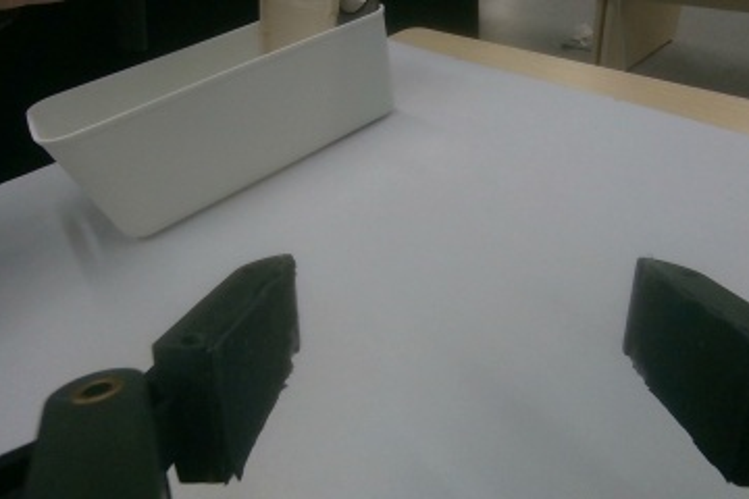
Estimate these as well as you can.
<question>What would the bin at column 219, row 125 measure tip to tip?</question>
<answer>260 mm</answer>
